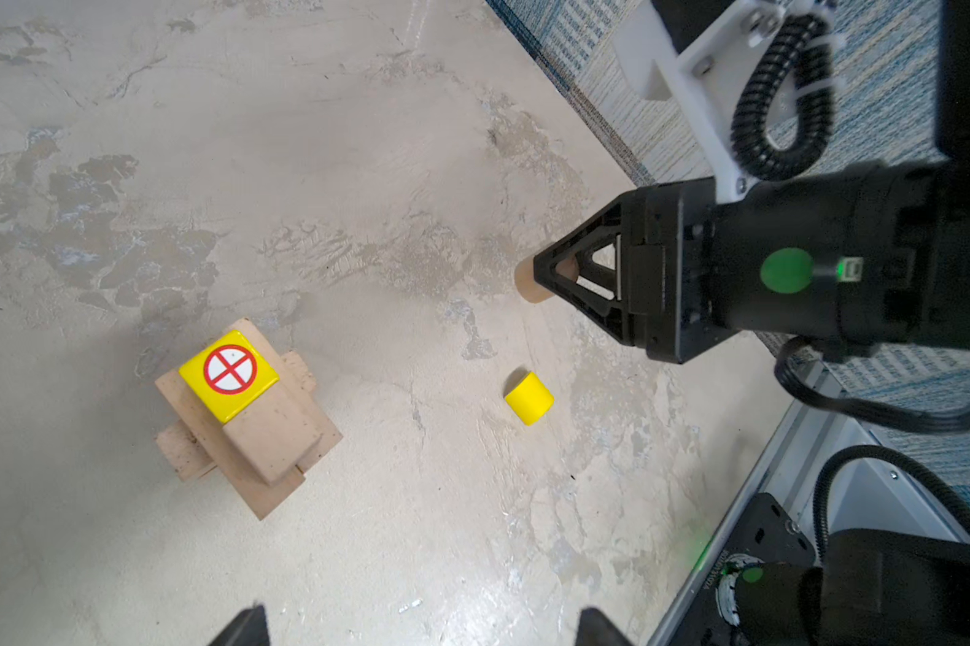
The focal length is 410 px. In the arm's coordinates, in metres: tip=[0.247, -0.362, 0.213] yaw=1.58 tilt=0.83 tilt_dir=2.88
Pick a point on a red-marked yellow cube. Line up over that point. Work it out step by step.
Red-marked yellow cube: pixel (229, 375)
Where the gripper would land: (335, 535)
Offset right in the picture ~ -0.058 m
Offset up in the picture ~ 0.068 m
Picture right, in the arm's axes = (cos(yaw), sin(yaw)) = (cos(1.58), sin(1.58)) = (-0.009, 1.000)
Picture up, in the arm's axes = (-sin(yaw), cos(yaw)) = (-1.000, -0.009)
Move = offset right * picture right + offset up * picture up = -0.058 * (-0.009, 1.000) + 0.068 * (-1.000, -0.009) = (-0.067, -0.059) m
Target = tip + move = (0.247, -0.362) + (-0.067, -0.059) = (0.180, -0.421) m
Distance to move = sqrt((-0.067)**2 + (-0.059)**2) = 0.089 m
Lined up before moving (within 0.02 m)? 0.089 >= 0.02, so no
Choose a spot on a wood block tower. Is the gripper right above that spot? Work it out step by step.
Wood block tower: pixel (245, 420)
Where the gripper would land: (335, 535)
Offset right in the picture ~ -0.051 m
Offset up in the picture ~ 0.049 m
Picture right, in the arm's axes = (cos(yaw), sin(yaw)) = (cos(1.58), sin(1.58)) = (-0.009, 1.000)
Picture up, in the arm's axes = (-sin(yaw), cos(yaw)) = (-1.000, -0.009)
Move = offset right * picture right + offset up * picture up = -0.051 * (-0.009, 1.000) + 0.049 * (-1.000, -0.009) = (-0.049, -0.051) m
Target = tip + move = (0.247, -0.362) + (-0.049, -0.051) = (0.198, -0.413) m
Distance to move = sqrt((-0.049)**2 + (-0.051)**2) = 0.071 m
Lined up (within 0.02 m)? 0.071 >= 0.02, so no
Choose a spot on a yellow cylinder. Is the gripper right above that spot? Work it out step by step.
Yellow cylinder: pixel (527, 398)
Where the gripper would land: (335, 535)
Offset right in the picture ~ 0.151 m
Offset up in the picture ~ 0.096 m
Picture right, in the arm's axes = (cos(yaw), sin(yaw)) = (cos(1.58), sin(1.58)) = (-0.009, 1.000)
Picture up, in the arm's axes = (-sin(yaw), cos(yaw)) = (-1.000, -0.009)
Move = offset right * picture right + offset up * picture up = 0.151 * (-0.009, 1.000) + 0.096 * (-1.000, -0.009) = (-0.097, 0.150) m
Target = tip + move = (0.247, -0.362) + (-0.097, 0.150) = (0.150, -0.212) m
Distance to move = sqrt((-0.097)**2 + 0.150**2) = 0.179 m
Lined up (within 0.02 m)? 0.179 >= 0.02, so no
